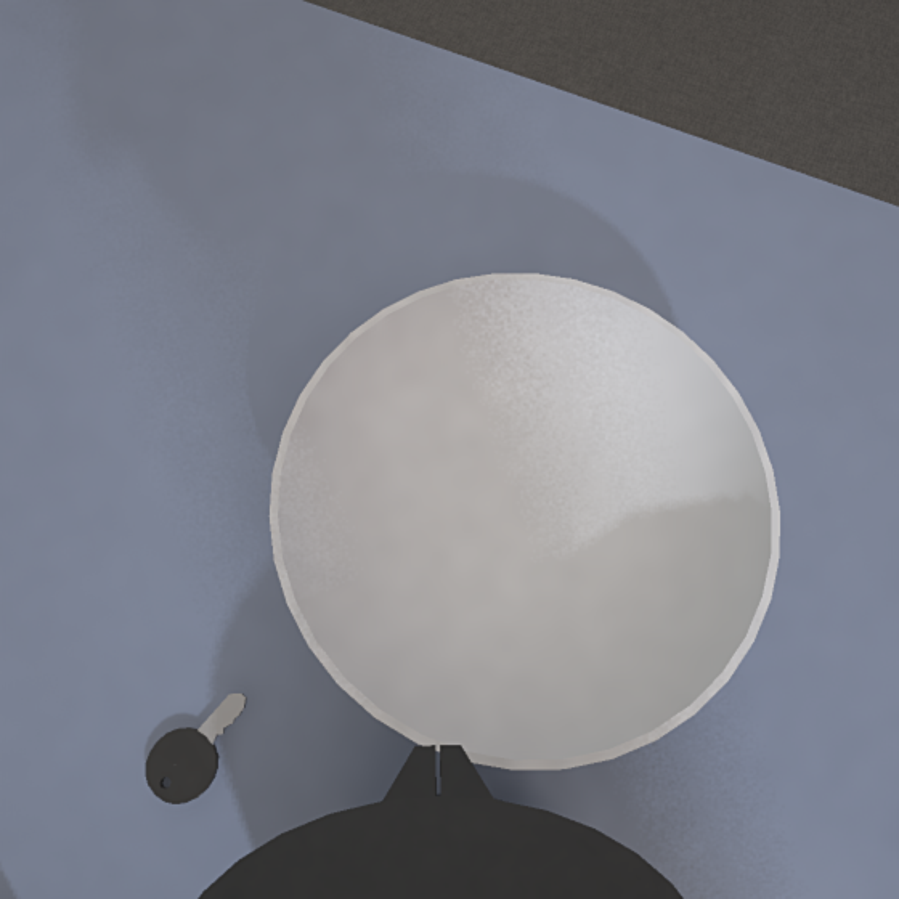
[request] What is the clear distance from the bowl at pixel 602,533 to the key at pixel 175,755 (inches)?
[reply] 2.0
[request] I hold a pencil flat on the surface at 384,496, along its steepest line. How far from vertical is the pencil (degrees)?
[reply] 61
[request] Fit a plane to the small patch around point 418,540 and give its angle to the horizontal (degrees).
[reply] 4
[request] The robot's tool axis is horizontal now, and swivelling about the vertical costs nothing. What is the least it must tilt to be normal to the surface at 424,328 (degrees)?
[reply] 31
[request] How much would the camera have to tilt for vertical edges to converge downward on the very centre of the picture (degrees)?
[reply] 19
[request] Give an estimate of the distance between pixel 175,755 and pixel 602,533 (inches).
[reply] 7.3
